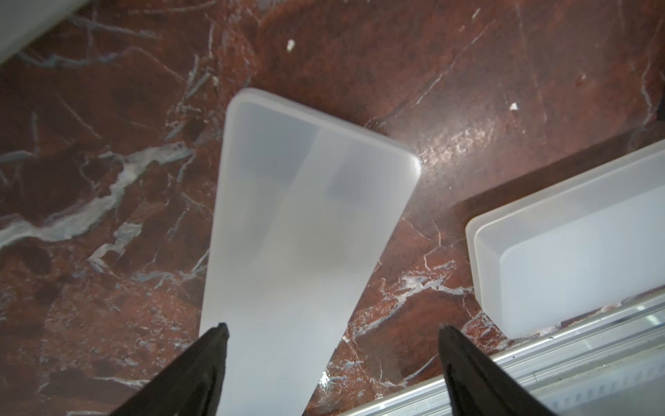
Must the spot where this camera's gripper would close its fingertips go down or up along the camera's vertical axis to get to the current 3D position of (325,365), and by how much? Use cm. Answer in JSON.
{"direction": "down", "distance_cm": 3.2}

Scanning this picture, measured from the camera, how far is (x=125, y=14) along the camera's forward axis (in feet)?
0.251

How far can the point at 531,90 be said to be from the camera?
0.329ft

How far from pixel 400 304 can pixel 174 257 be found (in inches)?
5.27

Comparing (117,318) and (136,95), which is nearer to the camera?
(136,95)

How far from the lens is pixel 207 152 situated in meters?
0.098

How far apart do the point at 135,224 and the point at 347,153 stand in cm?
10.4

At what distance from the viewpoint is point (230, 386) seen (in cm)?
13.4

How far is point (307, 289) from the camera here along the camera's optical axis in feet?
0.346

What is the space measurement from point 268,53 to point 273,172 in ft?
0.138

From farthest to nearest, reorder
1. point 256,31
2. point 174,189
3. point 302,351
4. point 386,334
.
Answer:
point 386,334
point 302,351
point 174,189
point 256,31

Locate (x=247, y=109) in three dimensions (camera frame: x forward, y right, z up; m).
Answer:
(0.070, -0.025, 0.027)

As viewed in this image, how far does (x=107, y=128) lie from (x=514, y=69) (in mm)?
164

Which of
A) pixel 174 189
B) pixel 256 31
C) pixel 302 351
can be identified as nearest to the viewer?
pixel 256 31

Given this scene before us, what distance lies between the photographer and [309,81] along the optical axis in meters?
0.091

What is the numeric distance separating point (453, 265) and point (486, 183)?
0.050 meters

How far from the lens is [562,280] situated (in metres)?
0.119

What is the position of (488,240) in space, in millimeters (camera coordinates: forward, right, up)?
(116, 78, -15)

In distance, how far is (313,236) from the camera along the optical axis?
9.3 centimetres

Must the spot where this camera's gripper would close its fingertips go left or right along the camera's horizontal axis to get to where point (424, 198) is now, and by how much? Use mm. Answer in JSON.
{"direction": "right", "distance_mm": 47}

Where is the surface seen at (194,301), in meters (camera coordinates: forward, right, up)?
(0.132, -0.077, -0.050)

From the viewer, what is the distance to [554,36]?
92 millimetres

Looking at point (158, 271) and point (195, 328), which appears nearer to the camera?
point (158, 271)

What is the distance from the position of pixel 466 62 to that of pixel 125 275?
18.4 cm

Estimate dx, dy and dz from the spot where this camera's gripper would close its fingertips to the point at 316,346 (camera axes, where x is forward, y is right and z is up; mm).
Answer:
(27, -8, -18)

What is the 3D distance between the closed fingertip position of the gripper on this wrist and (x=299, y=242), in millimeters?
39
